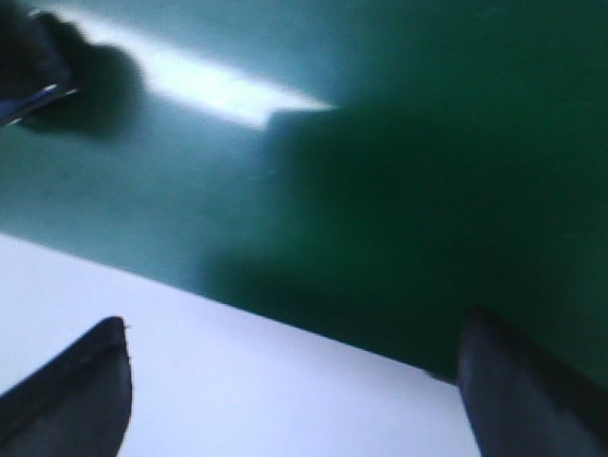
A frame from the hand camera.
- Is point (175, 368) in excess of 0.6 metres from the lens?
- no
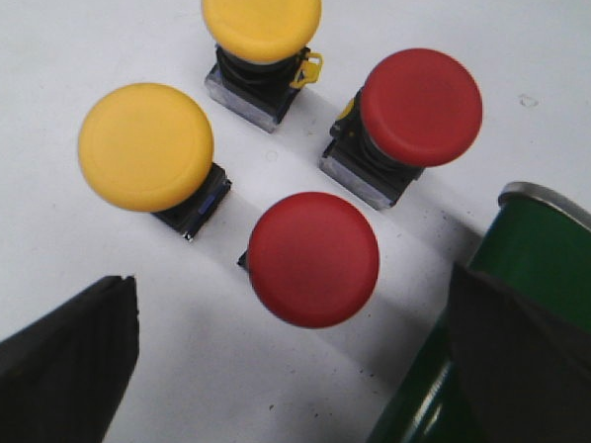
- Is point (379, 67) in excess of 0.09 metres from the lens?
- yes
